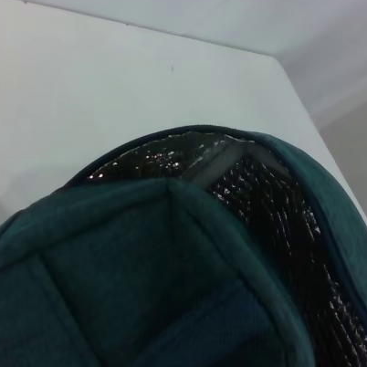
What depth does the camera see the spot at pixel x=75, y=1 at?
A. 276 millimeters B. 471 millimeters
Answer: B.
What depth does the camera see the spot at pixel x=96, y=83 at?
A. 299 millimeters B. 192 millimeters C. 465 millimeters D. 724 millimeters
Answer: C.
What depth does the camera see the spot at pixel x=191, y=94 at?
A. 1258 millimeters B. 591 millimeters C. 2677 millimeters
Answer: B.
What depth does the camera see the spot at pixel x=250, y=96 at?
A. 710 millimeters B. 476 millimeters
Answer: A.
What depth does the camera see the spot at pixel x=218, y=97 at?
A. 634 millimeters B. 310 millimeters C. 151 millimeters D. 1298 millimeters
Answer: A.
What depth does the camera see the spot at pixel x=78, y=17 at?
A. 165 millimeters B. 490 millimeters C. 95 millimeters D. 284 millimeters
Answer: B.
